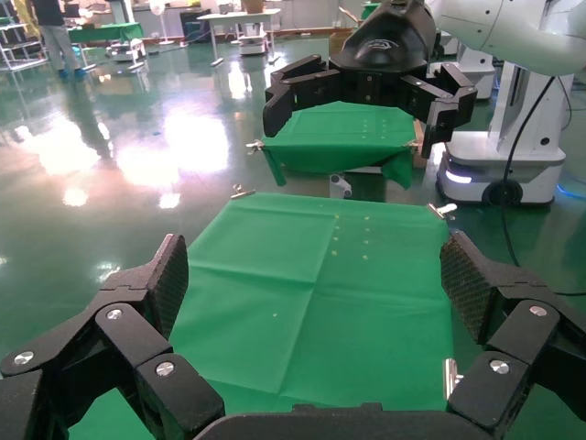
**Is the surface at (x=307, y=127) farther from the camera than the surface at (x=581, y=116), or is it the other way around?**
The surface at (x=581, y=116)

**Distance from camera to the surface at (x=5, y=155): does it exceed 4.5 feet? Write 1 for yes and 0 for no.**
1

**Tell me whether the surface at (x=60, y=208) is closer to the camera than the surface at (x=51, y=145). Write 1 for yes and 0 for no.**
1

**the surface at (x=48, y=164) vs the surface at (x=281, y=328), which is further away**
The surface at (x=48, y=164)

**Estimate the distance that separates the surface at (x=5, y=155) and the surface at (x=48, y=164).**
About 1.6 feet

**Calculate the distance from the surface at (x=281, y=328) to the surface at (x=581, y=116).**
About 12.5 feet

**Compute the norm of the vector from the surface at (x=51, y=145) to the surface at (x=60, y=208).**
About 4.0 feet

